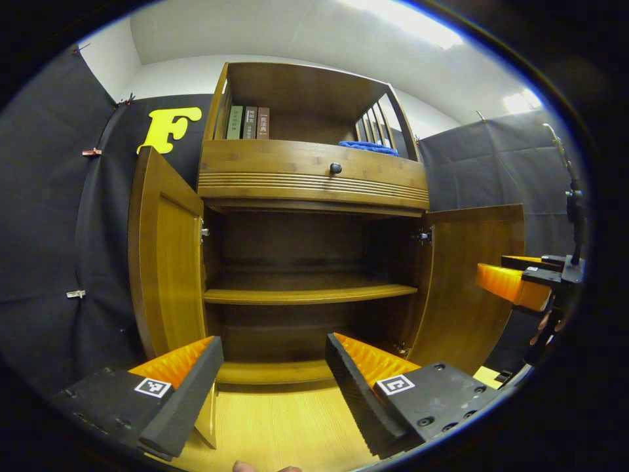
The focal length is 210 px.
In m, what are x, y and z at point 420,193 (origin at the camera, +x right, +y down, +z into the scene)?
(0.288, -0.127, 0.501)

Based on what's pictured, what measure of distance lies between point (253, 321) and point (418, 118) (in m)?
1.937

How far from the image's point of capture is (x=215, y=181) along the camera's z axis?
37.6 centimetres

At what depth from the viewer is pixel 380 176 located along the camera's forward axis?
1.550ft

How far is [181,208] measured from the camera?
0.745 ft

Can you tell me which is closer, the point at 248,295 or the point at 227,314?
the point at 248,295

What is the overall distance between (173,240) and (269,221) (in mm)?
585

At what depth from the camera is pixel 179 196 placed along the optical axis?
201mm

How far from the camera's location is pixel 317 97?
2.280ft

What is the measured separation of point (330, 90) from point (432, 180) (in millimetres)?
901

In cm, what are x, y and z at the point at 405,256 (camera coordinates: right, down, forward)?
(27.4, 6.6, 58.0)

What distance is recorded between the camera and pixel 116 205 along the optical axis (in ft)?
1.923

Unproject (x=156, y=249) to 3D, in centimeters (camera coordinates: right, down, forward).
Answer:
(-13.2, 1.3, 13.9)

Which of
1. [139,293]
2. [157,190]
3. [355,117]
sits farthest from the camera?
[355,117]

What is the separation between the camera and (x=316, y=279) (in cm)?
63.6

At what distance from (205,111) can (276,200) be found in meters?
0.834

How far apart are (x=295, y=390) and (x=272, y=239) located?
0.608 meters

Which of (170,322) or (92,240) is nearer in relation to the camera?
(170,322)

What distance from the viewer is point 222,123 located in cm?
51.9

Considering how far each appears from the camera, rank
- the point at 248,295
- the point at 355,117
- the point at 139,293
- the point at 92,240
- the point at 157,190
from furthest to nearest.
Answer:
the point at 355,117
the point at 92,240
the point at 248,295
the point at 157,190
the point at 139,293

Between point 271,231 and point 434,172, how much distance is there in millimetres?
1166

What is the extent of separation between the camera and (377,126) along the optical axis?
0.715 m

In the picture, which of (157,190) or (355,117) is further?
(355,117)
